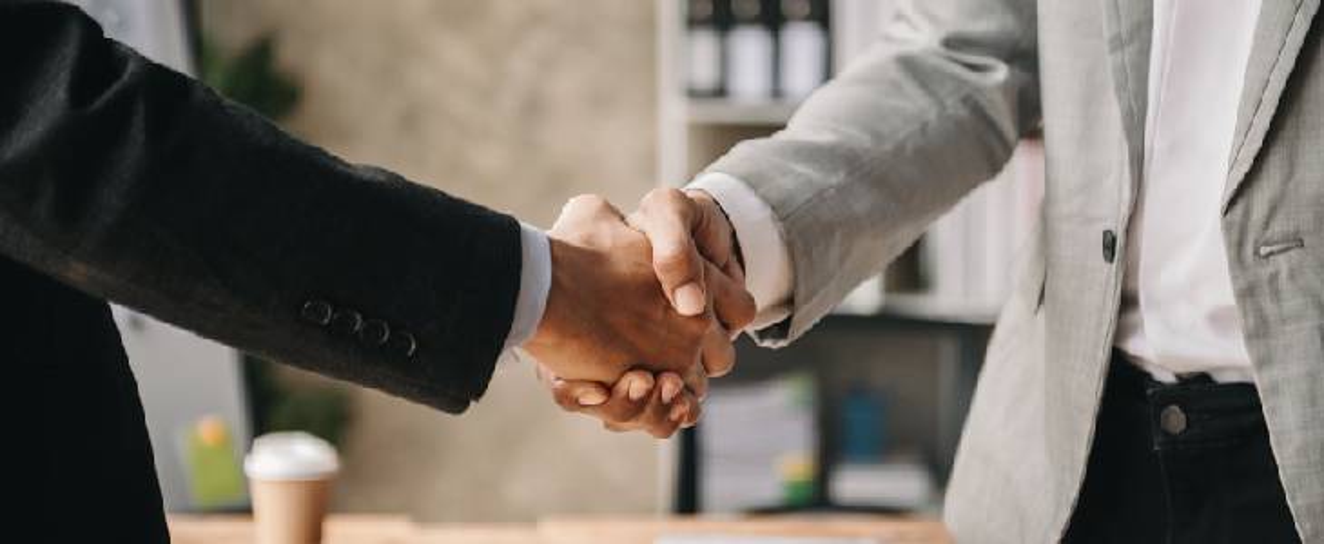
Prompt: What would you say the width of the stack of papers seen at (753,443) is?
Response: 0.19 meters

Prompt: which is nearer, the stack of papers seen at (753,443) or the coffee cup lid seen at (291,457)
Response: the coffee cup lid

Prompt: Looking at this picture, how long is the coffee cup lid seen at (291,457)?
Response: 0.09 meters

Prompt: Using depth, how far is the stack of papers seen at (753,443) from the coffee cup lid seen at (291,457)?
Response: 1.70 meters

